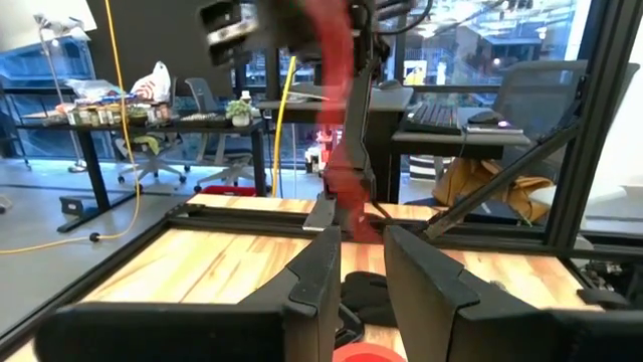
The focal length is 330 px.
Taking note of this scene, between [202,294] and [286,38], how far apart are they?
38.0 cm

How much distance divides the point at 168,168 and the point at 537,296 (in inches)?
137.72

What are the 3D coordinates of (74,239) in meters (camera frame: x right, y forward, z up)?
(-1.738, 2.239, -0.386)

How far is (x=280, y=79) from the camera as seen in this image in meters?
1.057

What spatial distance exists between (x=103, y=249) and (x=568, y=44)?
4137 mm

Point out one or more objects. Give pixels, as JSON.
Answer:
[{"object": "red cord", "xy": [337, 119]}]

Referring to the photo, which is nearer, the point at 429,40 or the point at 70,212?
the point at 70,212

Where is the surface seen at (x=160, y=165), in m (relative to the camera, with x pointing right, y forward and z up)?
(-1.691, 3.331, 0.194)

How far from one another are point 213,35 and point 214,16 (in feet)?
0.065

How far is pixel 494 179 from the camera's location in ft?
1.734

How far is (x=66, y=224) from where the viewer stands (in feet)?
7.952

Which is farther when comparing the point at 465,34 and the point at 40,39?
the point at 40,39

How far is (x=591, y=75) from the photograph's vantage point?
454mm

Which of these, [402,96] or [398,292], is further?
[402,96]

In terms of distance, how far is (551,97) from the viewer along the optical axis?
1.158m

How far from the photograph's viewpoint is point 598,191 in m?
0.857

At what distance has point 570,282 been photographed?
1.599ft

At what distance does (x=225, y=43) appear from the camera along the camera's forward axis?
0.930ft
